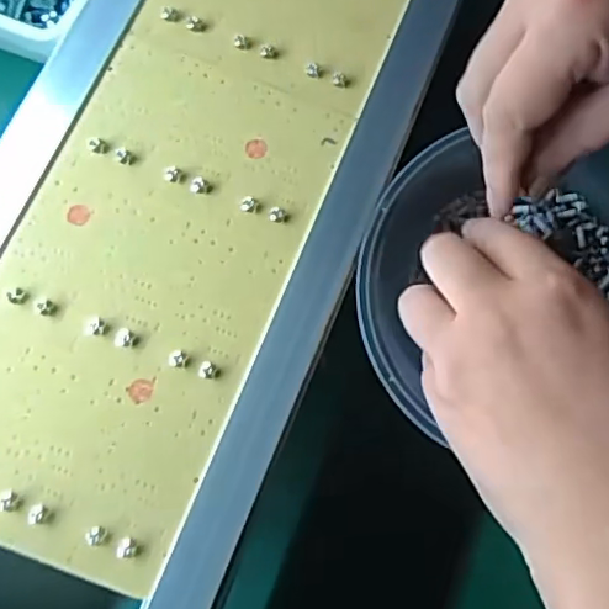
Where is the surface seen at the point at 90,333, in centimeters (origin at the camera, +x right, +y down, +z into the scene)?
(-8.1, 0.9, 29.3)

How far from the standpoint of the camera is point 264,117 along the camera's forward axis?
305 millimetres

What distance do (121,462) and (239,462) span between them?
4.4 cm

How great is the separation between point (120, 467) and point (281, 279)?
92 millimetres

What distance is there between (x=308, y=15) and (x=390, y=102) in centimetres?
5.6

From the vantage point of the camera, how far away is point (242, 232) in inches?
11.65

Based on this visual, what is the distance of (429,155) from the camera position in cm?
29.6

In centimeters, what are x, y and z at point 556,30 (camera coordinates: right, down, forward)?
(8.2, -9.0, 21.0)

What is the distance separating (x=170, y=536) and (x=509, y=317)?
0.149 m

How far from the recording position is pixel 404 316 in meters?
0.269

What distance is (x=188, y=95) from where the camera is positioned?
308 mm

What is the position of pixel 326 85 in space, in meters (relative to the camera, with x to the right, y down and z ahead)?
(0.011, -0.099, 0.306)

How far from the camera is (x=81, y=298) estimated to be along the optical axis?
296 mm

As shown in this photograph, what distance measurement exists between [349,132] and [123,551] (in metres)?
0.185

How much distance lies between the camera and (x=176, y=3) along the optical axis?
1.029ft

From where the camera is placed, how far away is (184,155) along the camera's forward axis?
303 millimetres

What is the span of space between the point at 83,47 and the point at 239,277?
12.7cm

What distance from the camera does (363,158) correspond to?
29.9cm
